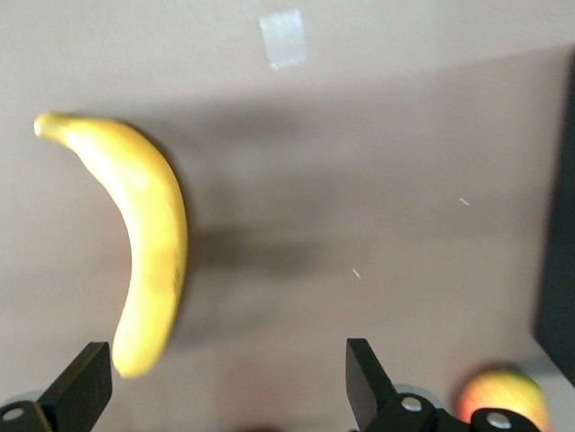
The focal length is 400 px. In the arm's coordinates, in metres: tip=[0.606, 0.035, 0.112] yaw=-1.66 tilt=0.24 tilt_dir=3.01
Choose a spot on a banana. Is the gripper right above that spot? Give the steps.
Banana: pixel (144, 236)
Going straight down, the gripper lands at: (241, 232)
Gap right in the image ≈ -0.057 m
Gap up in the image ≈ 0.013 m
Image right, in the arm's axes = (cos(yaw), sin(yaw)) = (cos(-1.66), sin(-1.66)) = (-0.089, -0.996)
Image up, in the arm's axes = (-sin(yaw), cos(yaw)) = (0.996, -0.089)
Move = gap right × image right + gap up × image up = -0.057 × (-0.089, -0.996) + 0.013 × (0.996, -0.089) = (0.018, 0.056) m
Target = tip + move = (0.606, 0.035) + (0.018, 0.056) = (0.624, 0.091) m
Distance to move = √(0.018² + 0.056²) = 0.059 m
Lined up (within 0.02 m)? 0.059 ≥ 0.02, so no
